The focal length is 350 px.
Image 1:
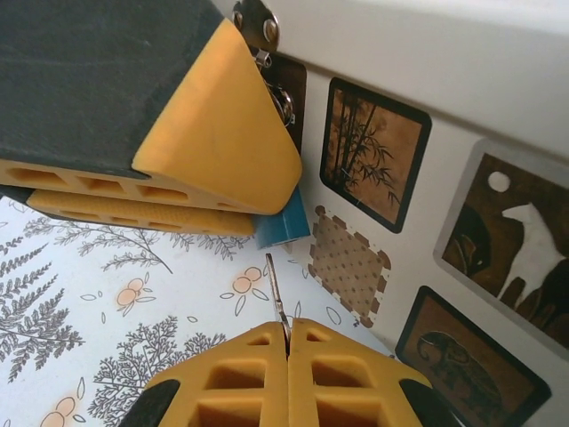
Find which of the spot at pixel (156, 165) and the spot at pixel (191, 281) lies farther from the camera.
Farther: the spot at pixel (191, 281)
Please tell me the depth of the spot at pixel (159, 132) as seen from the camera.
61 mm.
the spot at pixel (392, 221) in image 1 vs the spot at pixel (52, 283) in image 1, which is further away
That's the spot at pixel (52, 283) in image 1.
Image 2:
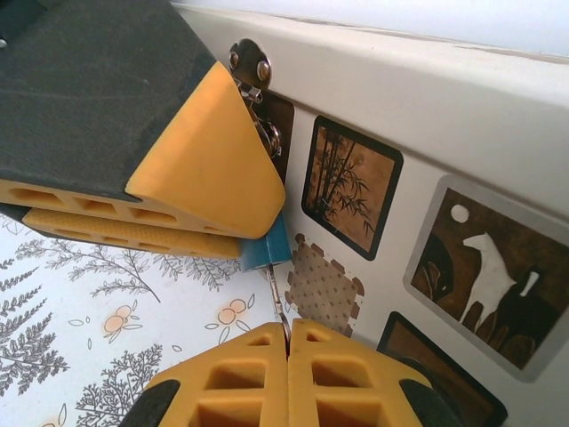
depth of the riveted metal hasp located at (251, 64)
Maybe 97 mm.
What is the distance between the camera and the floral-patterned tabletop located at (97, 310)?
It's about 194 mm away.
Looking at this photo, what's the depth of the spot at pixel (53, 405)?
It's 159 mm away.
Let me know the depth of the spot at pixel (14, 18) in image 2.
Maybe 67 mm.
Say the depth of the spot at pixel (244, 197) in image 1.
It's roughly 79 mm from the lens.
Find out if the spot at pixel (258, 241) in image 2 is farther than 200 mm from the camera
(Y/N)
N
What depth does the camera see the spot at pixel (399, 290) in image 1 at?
That's 88 mm.
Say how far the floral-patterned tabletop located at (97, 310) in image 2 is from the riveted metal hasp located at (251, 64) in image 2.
Around 167 mm.
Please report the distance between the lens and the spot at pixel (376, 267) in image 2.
It's about 87 mm away.
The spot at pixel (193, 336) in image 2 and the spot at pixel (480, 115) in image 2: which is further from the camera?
Farther: the spot at pixel (193, 336) in image 2
